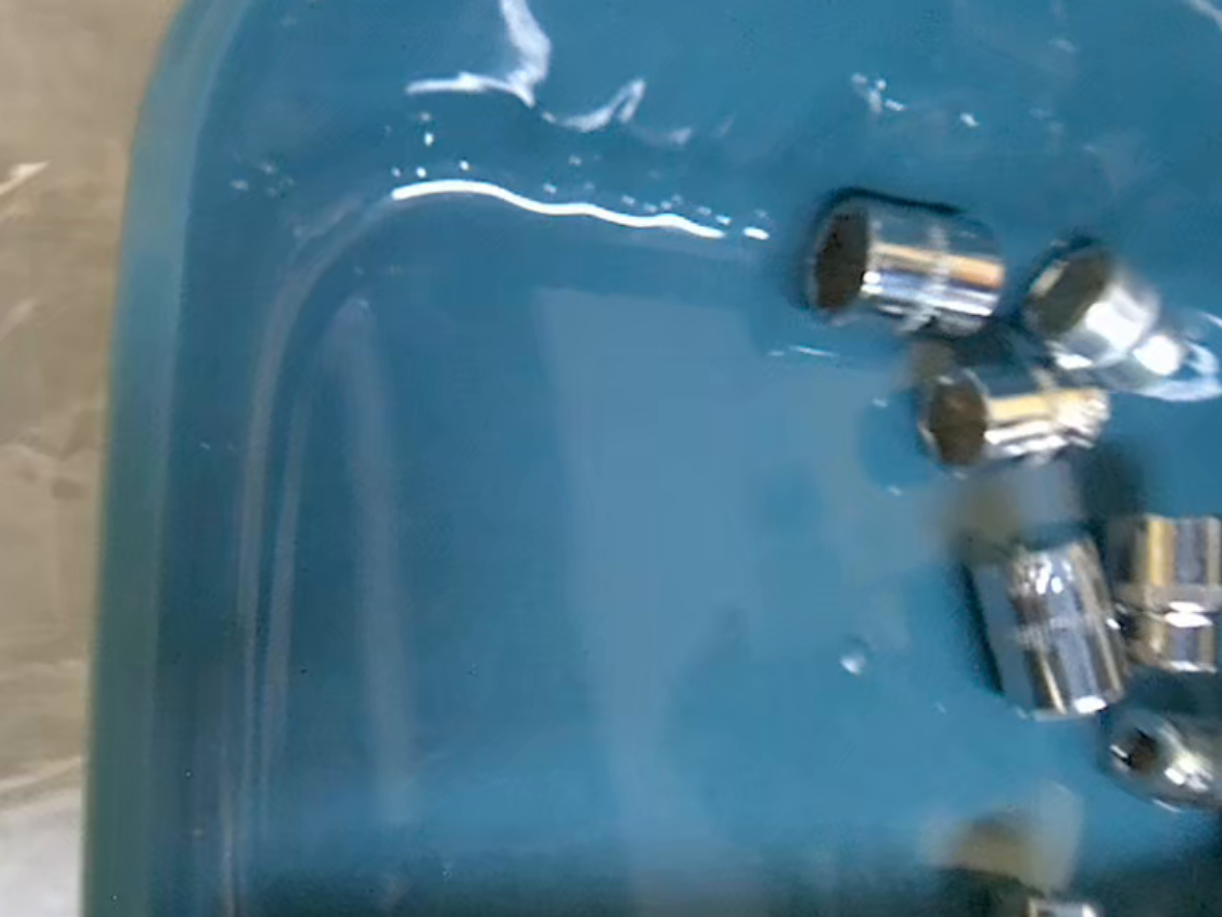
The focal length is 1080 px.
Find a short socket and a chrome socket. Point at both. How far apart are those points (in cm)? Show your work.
Short socket: pixel (908, 260), depth ~ 17.8 cm
Chrome socket: pixel (1004, 415), depth ~ 18.7 cm
Offset across the image ~ 3.1 cm
Depth offset = 18.7 - 17.8 = 0.9 cm
Distance = sqrt(offset across the image**2 + depth offset**2) = sqrt(3.1**2 + 0.9**2) = 3.2 cm
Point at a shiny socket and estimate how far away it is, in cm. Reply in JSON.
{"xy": [1164, 554], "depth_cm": 19.5}
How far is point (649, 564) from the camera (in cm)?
17.7
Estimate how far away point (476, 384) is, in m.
0.172
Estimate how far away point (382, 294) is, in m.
0.169
